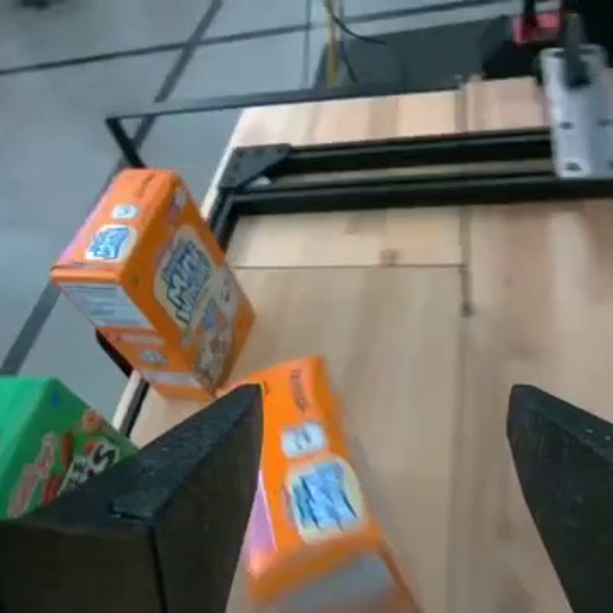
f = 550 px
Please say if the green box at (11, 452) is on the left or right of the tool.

left

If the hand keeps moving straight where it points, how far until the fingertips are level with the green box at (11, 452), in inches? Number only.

3

